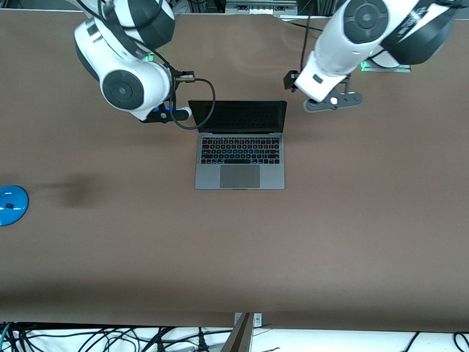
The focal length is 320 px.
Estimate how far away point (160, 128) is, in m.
1.164
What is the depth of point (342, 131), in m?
1.164
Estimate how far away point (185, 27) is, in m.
1.312
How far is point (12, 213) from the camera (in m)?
1.047
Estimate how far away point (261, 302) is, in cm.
97.6
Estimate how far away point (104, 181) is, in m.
1.101
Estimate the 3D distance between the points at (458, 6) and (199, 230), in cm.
86.3
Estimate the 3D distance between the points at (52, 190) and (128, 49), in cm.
76.9
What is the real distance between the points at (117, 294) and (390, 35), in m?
0.988
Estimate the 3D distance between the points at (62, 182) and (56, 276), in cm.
31.5
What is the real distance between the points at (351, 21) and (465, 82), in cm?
103.4
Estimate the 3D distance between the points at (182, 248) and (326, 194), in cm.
51.2
